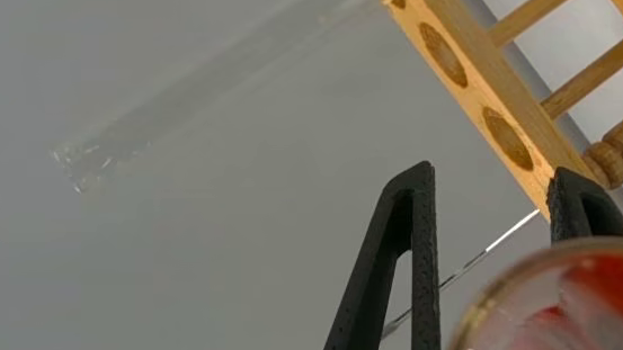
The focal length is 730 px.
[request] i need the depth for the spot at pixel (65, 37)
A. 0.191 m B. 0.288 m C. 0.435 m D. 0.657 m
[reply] C.
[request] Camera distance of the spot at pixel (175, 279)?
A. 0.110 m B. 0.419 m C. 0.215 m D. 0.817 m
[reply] B.
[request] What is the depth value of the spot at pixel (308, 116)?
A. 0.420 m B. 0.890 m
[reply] A.
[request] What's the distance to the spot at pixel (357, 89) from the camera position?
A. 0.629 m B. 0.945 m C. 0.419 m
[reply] C.
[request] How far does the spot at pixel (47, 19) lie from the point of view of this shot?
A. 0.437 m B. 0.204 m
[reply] A.
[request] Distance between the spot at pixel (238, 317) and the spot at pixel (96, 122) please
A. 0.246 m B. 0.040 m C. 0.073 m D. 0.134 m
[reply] D.
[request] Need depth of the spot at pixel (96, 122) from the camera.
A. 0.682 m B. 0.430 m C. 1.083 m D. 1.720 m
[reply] B.
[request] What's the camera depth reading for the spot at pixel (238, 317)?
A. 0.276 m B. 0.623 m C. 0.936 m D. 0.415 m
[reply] D.
